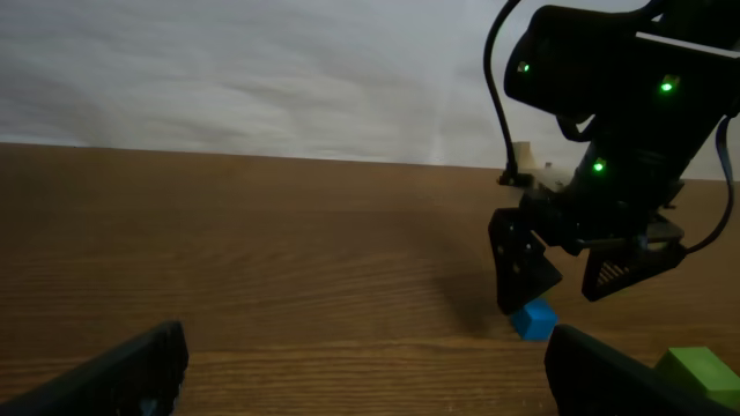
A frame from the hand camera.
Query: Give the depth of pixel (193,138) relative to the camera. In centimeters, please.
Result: 58.9
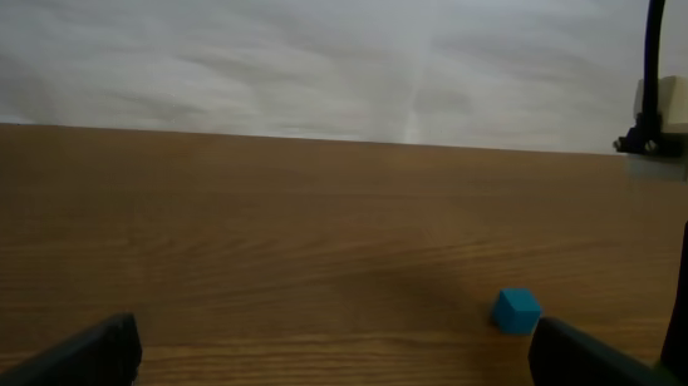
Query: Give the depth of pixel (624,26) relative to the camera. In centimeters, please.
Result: 64.8
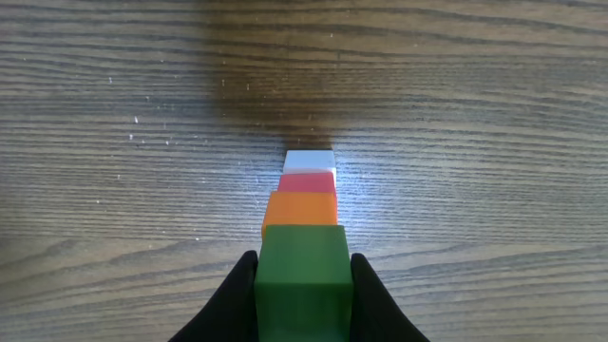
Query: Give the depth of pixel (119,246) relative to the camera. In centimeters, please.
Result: 20.4
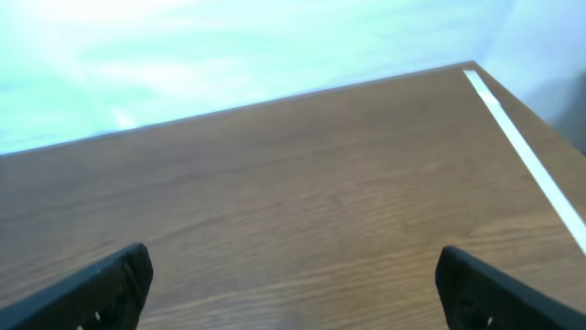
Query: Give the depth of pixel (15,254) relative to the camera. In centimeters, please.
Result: 45.4
